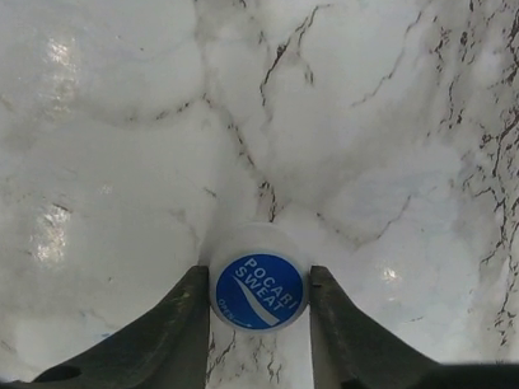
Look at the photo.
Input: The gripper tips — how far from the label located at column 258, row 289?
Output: It's 0.010 m.
